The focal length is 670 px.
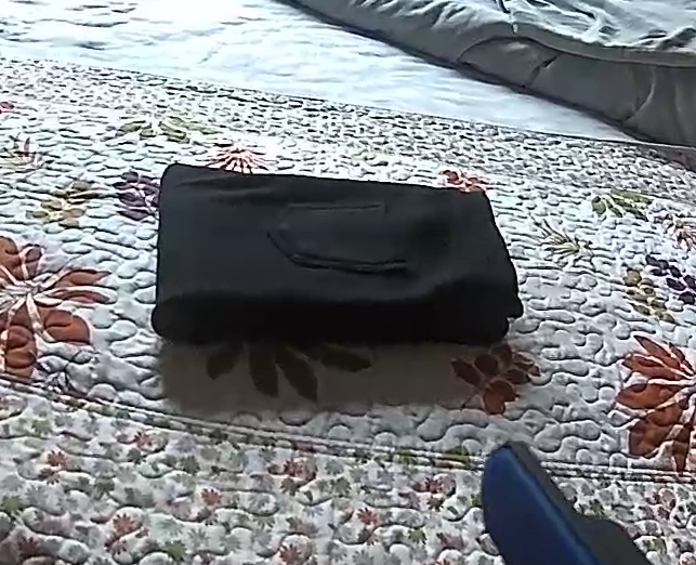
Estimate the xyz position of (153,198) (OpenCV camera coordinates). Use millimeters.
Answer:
(-196, -85, 651)

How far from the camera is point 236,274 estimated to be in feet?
1.690

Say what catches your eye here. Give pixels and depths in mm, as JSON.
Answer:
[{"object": "compact stack mid-quilt", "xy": [96, 478], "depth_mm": 387}]

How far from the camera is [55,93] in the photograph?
81.5 centimetres

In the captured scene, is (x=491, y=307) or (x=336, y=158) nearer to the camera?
(x=491, y=307)

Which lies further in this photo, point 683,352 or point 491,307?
point 683,352

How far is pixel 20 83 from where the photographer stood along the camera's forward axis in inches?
32.37

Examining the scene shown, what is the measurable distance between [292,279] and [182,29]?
0.830 m

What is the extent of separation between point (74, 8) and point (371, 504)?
111.2cm

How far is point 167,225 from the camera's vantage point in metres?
0.556

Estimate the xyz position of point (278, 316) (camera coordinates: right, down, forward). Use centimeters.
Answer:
(-5.3, 2.6, 50.7)

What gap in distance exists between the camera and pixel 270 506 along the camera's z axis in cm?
40.9

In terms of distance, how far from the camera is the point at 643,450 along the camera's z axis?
0.520 meters

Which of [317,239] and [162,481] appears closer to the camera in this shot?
[162,481]

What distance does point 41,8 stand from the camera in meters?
1.101

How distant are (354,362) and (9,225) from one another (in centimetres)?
33.7

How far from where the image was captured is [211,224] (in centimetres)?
56.8

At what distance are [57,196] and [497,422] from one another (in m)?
0.462
